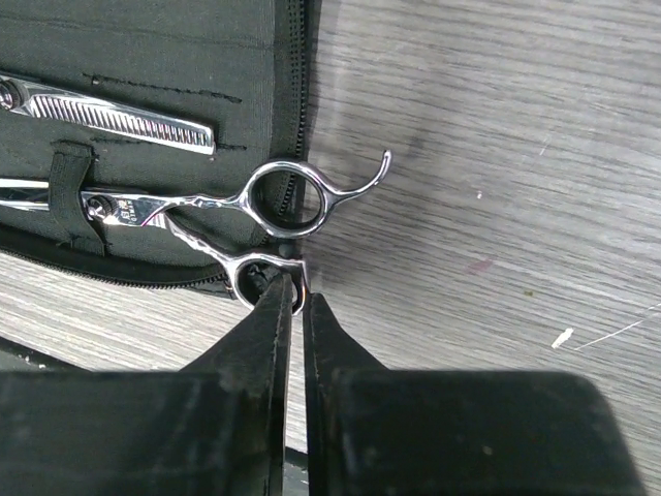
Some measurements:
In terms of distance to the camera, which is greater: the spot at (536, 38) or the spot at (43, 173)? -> The spot at (43, 173)
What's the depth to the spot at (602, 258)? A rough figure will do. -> 13 cm
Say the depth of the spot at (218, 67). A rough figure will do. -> 13 cm
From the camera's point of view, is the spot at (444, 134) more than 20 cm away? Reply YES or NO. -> NO
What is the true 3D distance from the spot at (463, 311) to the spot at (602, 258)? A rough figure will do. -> 4 cm
